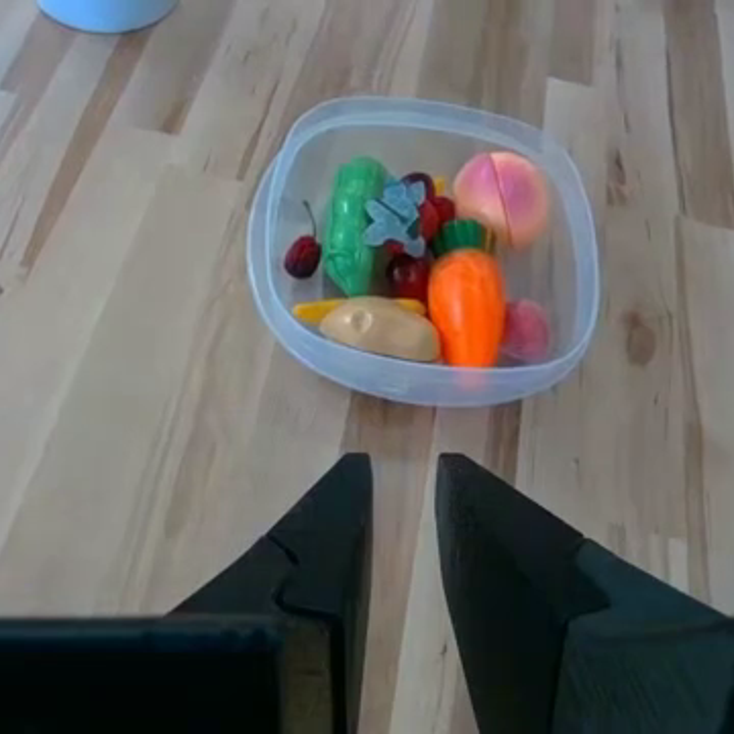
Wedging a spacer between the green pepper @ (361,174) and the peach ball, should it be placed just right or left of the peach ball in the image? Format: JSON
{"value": "left"}
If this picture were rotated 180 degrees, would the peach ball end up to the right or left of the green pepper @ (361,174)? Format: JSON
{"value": "left"}
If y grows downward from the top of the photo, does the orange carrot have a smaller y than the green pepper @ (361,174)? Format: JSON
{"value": "no"}
